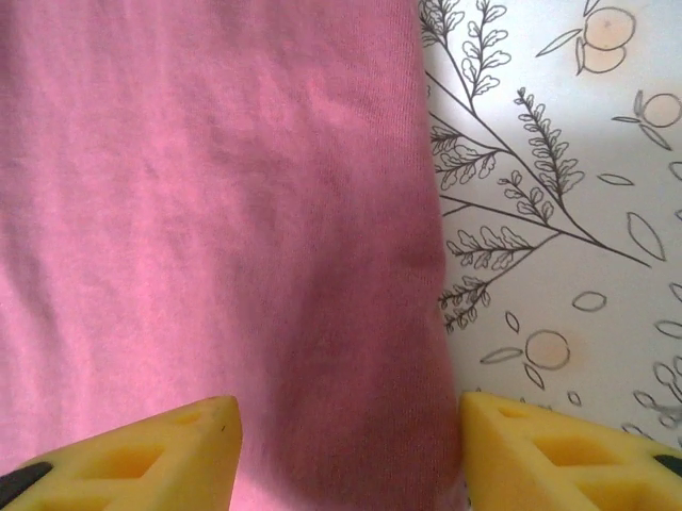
the point at (656,323) depth value: 8.5 cm
the point at (270,216) depth value: 11.0 cm
the point at (263,400) depth value: 10.9 cm
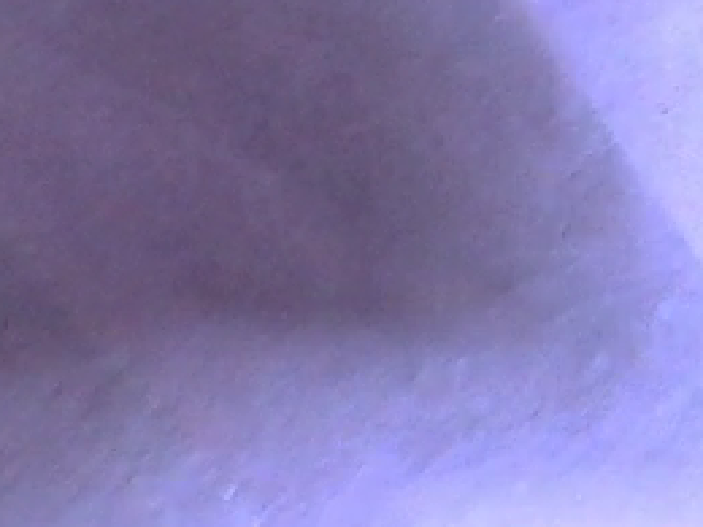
the point at (634,47) depth value: 14.9 cm
the point at (252,439) depth value: 12.0 cm
the point at (642,206) depth value: 14.9 cm
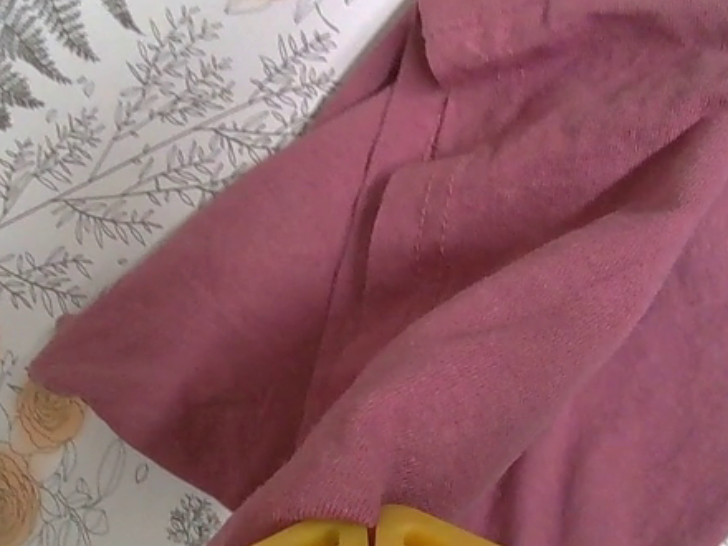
the point at (462,73) depth value: 19.4 cm
the point at (569,98) depth value: 18.5 cm
the point at (722,229) depth value: 17.3 cm
